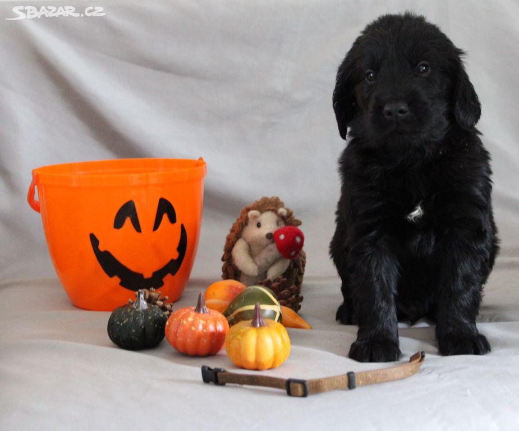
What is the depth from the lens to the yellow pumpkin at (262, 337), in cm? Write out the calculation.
Edge pixels: (234, 365), (281, 323)
Actual size across the line of sight ~ 14.9 cm
Size in pixels = sqrt((281 - 234)**2 + (365 - 323)**2) = 63 px
Focal length ~ 740 px
Depth = focal length * actual size / size in pixels = 740 * 14.9 / 63 = 175.0 cm
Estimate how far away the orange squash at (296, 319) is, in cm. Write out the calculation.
Edge pixels: (280, 305), (309, 329)
Actual size across the line of sight ~ 11.1 cm
Size in pixels = sqrt((309 - 280)**2 + (329 - 305)**2) = 38 px
Depth = focal length * actual size / size in pixels = 740 * 11.1 / 38 = 216.2 cm
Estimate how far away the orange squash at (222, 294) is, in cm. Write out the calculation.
Edge pixels: (234, 279), (208, 308)
Actual size across the line of sight ~ 11.3 cm
Size in pixels = sqrt((234 - 208)**2 + (308 - 279)**2) = 39 px
Depth = focal length * actual size / size in pixels = 740 * 11.3 / 39 = 214.4 cm
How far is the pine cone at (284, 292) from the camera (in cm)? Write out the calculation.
Edge pixels: (259, 283), (301, 307)
Actual size across the line of sight ~ 15.0 cm
Size in pixels = sqrt((301 - 259)**2 + (307 - 283)**2) = 48 px
Depth = focal length * actual size / size in pixels = 740 * 15.0 / 48 = 231.2 cm
